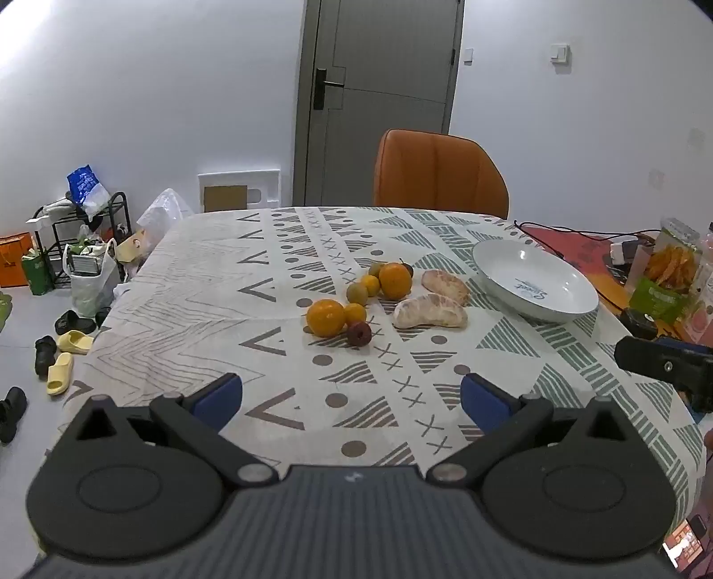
> Could you figure out which of the rack @ <84, 232> and the empty white bowl @ <534, 279> is farther away? Tell me briefly.
Probably the rack.
> The orange chair @ <439, 175> or the dark red fruit @ <358, 333>, which one's closer? Tell me briefly.
The dark red fruit is closest.
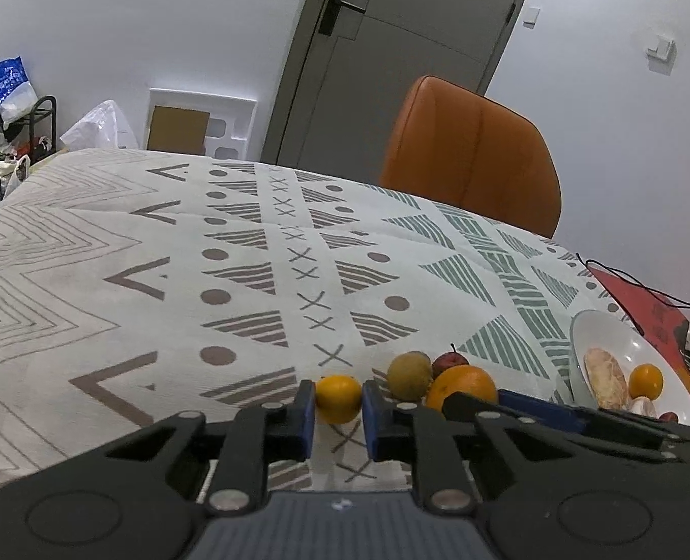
> Could you figure out which of the spot at pixel <446, 492> and the red mat @ <639, 301> is farther away? Tell me briefly.
Probably the red mat @ <639, 301>.
> The spot at pixel <601, 45> or the spot at pixel <180, 408>, which one's closer? Tell me briefly.
The spot at pixel <180, 408> is closest.
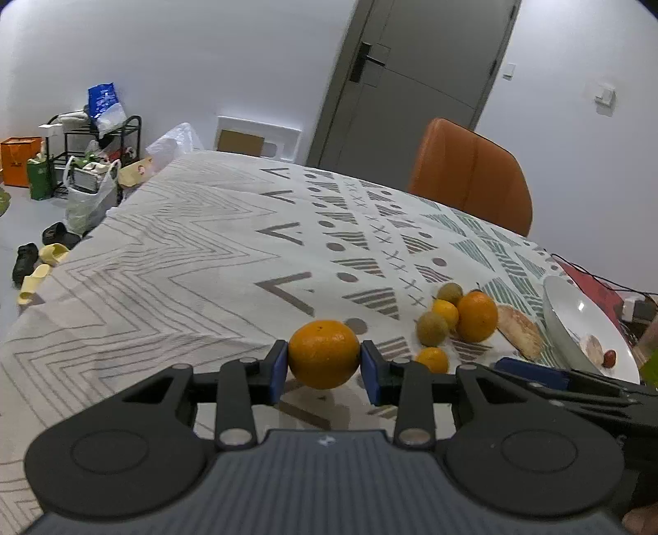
> Could you figure out which of the white plate @ <575, 317> and the cluttered rack @ <90, 148> is farther away? Tell me briefly.
Probably the cluttered rack.
> The patterned tablecloth @ <185, 255> or the orange chair @ <473, 173>, which one's closer? Tell me briefly.
The patterned tablecloth is closest.
